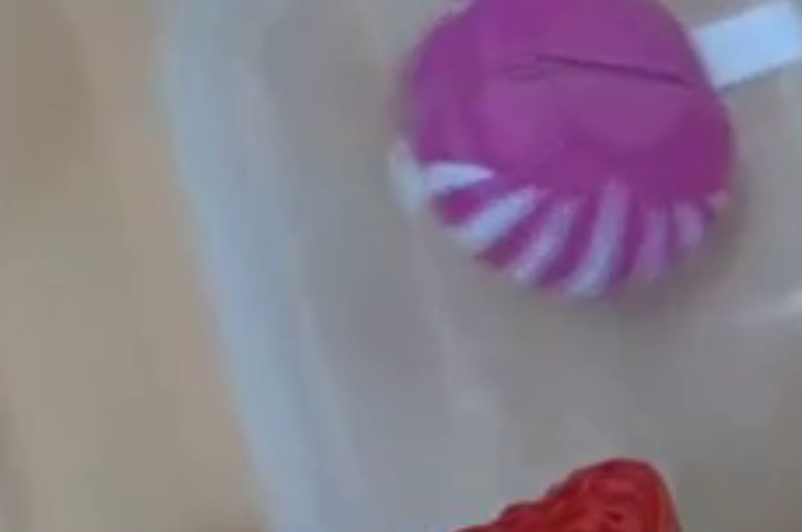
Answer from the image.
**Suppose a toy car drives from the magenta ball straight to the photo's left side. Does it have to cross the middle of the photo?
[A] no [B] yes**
B

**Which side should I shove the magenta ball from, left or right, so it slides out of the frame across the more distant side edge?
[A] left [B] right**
B

